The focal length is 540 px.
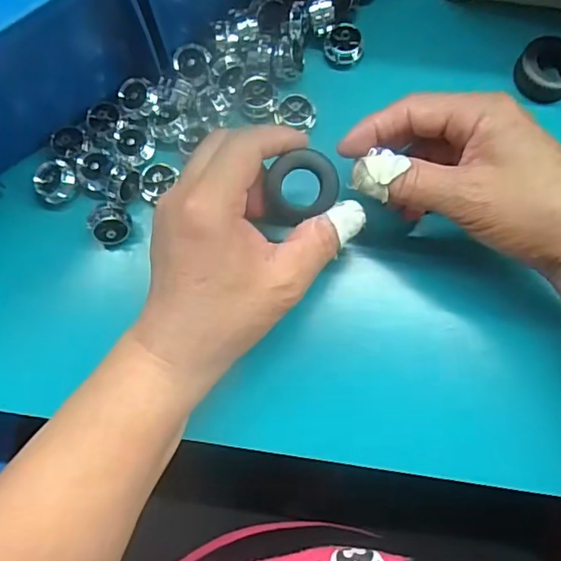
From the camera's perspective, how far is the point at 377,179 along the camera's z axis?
10.52 inches

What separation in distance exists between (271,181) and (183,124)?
8.7 cm

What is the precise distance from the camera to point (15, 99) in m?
0.319

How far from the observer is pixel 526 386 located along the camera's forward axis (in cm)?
30.9

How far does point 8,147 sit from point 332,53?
0.702 ft

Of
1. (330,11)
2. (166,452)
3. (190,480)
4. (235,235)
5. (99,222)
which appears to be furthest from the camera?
(190,480)

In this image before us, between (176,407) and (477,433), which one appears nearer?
(176,407)

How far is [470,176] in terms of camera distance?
251 millimetres

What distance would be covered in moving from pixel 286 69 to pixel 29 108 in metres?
0.163

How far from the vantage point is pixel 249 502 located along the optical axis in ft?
2.197

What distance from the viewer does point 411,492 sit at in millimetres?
671

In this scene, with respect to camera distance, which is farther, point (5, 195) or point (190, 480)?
point (190, 480)

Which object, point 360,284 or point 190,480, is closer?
point 360,284

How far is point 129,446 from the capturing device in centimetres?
24.6

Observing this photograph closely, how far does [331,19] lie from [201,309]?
0.212 meters

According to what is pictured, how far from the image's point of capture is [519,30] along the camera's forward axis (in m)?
0.359

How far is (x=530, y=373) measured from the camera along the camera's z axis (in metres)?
0.308

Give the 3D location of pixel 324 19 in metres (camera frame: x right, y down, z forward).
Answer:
(0.028, -0.164, 0.338)

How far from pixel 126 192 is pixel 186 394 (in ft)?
0.429

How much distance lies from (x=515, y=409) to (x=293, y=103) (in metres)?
0.225

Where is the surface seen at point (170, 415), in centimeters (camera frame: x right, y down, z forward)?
(-5.2, 6.3, 25.1)

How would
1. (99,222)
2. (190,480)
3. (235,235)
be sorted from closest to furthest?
(235,235)
(99,222)
(190,480)

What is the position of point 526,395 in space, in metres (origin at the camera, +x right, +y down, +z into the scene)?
(0.141, 0.066, 0.309)
